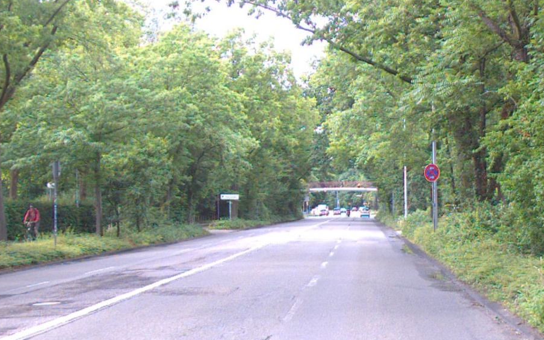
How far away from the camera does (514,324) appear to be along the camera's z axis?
40.7ft

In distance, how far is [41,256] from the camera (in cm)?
3186

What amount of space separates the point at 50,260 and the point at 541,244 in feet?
59.6

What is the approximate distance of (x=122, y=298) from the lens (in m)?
16.6

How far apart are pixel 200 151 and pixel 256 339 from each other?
172 feet

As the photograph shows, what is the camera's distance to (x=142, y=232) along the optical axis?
47.7 meters

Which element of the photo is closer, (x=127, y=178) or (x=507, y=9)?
(x=507, y=9)

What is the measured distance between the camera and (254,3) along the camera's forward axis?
125 feet

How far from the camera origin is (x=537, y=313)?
1144cm

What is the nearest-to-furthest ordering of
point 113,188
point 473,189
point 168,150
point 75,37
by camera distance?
point 473,189, point 75,37, point 113,188, point 168,150

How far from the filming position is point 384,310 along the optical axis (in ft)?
47.6

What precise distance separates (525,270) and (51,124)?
31.0 metres

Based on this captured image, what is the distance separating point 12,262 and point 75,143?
466 inches

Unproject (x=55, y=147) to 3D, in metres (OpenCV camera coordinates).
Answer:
(-9.44, -0.93, 44.13)

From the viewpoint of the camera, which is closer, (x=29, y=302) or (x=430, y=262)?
(x=29, y=302)

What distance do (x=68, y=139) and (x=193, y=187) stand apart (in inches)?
923

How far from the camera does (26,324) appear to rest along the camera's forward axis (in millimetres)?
13326

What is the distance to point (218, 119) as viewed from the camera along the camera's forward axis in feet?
187

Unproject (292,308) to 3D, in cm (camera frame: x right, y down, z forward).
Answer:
(31, 201, 1487)

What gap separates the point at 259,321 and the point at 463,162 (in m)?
21.6

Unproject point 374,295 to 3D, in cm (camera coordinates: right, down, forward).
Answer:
(179, 211, 1700)

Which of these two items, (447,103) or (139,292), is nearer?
(139,292)

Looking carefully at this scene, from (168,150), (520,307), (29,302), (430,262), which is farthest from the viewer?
(168,150)
